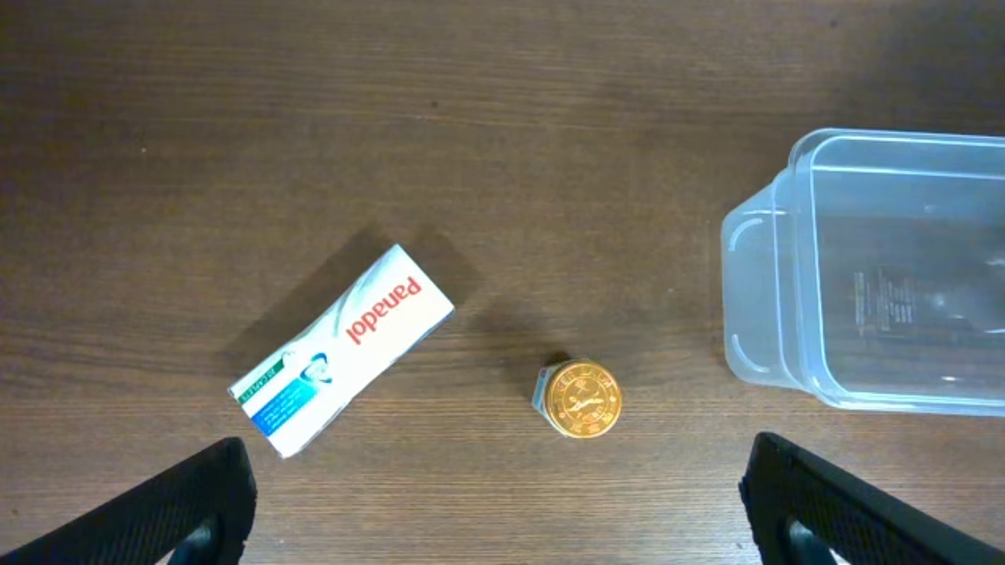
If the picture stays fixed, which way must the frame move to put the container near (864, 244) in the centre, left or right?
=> Right.
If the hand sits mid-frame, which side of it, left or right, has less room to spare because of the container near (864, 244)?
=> Right.
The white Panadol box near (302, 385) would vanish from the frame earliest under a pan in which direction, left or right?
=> Right.
